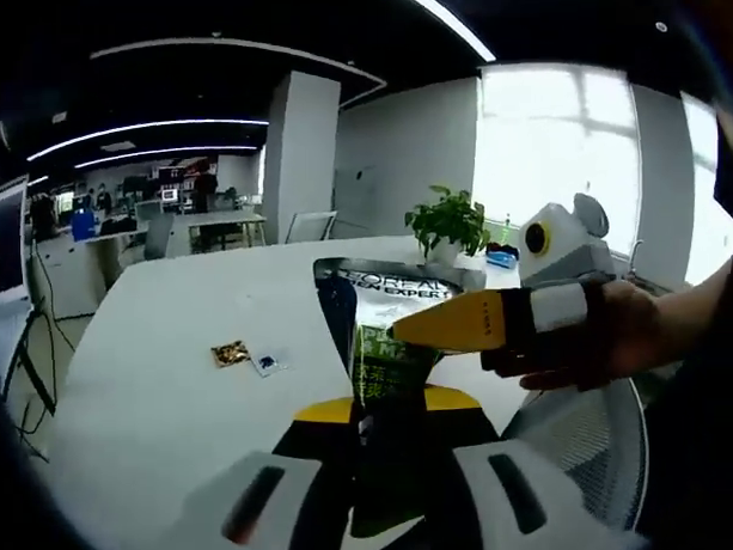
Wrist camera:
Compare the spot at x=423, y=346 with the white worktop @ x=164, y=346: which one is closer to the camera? The spot at x=423, y=346
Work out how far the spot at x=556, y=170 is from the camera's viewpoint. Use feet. Around 5.6 ft
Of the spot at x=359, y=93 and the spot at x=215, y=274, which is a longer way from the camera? The spot at x=359, y=93
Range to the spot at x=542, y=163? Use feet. Around 5.9 ft
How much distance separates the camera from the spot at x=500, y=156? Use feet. Around 6.9 ft
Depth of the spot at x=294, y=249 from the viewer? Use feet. Around 3.8 ft
